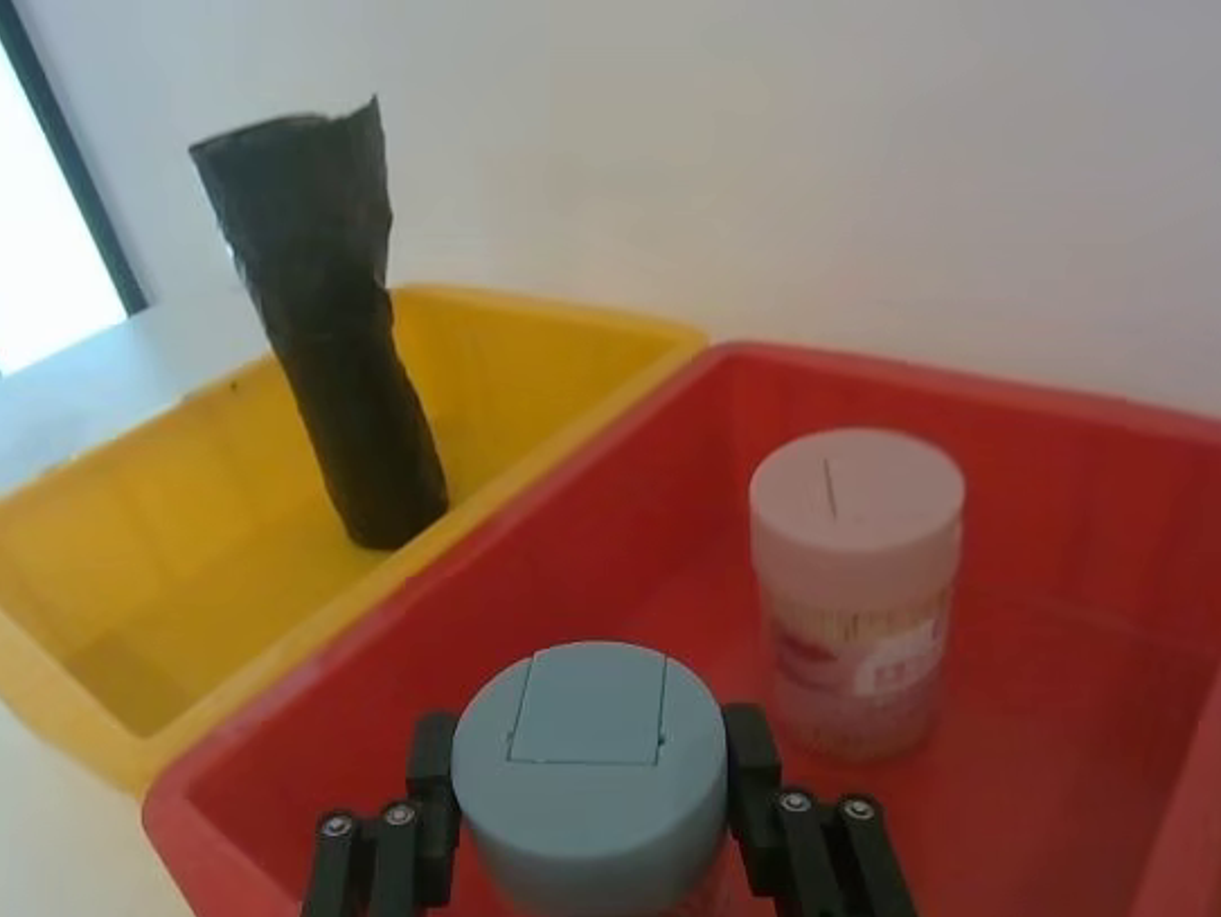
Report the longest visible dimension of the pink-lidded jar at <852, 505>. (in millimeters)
The length of the pink-lidded jar at <852, 505> is about 89 millimeters.

